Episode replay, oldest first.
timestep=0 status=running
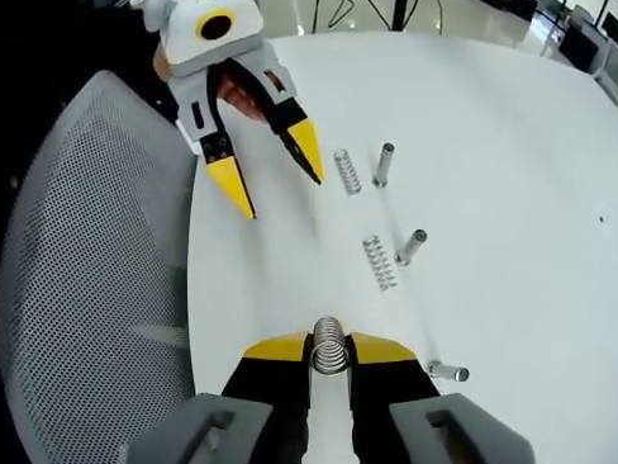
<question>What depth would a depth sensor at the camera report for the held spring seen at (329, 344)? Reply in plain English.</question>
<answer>11.8 centimetres.</answer>
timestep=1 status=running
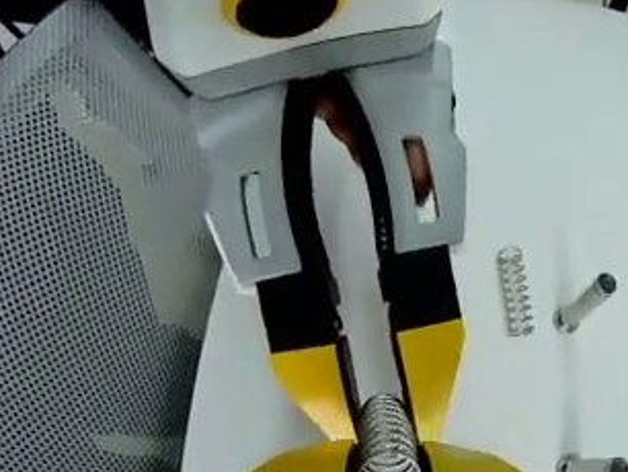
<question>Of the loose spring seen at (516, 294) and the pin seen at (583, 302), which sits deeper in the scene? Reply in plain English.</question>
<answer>The loose spring.</answer>
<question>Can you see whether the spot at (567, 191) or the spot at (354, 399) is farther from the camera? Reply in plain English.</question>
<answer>The spot at (567, 191) is the more distant one.</answer>
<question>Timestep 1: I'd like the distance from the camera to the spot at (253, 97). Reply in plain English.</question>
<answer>Its depth is about 12.8 centimetres.</answer>
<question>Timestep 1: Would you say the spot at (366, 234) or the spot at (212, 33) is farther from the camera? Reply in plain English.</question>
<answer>The spot at (366, 234) is deeper.</answer>
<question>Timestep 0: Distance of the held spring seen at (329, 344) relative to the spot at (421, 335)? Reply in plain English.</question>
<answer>roughly 13.7 centimetres</answer>
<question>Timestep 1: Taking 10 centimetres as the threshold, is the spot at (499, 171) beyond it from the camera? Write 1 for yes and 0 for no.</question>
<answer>1</answer>
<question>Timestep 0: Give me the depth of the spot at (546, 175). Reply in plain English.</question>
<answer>28.6 centimetres or so.</answer>
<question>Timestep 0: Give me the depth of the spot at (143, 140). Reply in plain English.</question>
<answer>That's 25.5 centimetres.</answer>
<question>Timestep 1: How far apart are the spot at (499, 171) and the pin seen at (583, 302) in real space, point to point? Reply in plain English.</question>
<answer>I get 12.7 centimetres.</answer>
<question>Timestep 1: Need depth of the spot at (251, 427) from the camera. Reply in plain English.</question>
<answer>Depth: 21.8 centimetres.</answer>
